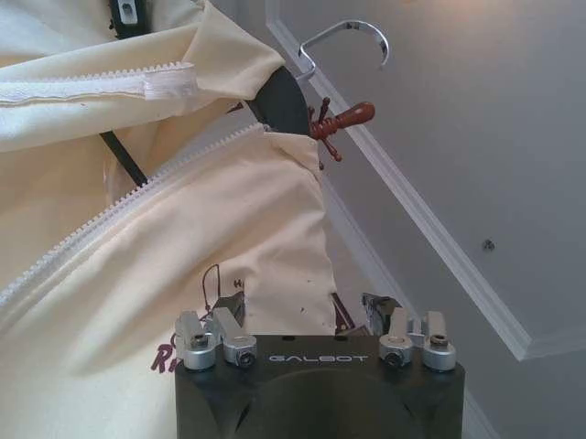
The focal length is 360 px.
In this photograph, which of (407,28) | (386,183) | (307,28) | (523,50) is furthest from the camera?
(307,28)

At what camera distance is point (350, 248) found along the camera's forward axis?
383.6 centimetres

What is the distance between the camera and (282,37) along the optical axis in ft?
12.575

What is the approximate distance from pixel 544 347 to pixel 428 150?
4.930ft

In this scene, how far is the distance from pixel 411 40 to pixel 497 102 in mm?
745

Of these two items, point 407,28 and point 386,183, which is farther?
point 386,183

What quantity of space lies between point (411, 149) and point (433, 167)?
0.798 feet

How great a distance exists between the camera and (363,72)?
2.961 meters

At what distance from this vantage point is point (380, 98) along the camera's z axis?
2877mm

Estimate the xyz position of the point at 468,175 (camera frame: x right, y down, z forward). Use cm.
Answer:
(118.9, -31.2, 237.2)

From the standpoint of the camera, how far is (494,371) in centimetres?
272.7

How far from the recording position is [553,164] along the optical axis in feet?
6.009

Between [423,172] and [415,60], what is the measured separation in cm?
81.7

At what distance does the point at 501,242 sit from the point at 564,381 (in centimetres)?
89.2

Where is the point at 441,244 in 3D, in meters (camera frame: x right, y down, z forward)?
(1.189, 0.177, 2.792)

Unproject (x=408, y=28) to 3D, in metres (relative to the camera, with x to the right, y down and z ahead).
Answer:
(0.784, -1.271, 2.337)

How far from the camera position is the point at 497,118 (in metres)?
2.017

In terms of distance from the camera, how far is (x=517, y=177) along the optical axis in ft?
6.716

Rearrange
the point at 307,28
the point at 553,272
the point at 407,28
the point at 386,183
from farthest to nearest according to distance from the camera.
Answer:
the point at 307,28 → the point at 386,183 → the point at 407,28 → the point at 553,272

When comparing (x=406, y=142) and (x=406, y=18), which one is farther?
(x=406, y=142)

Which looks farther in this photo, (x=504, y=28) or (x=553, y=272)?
(x=553, y=272)

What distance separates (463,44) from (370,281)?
231.5 centimetres

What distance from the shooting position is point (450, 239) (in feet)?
9.098
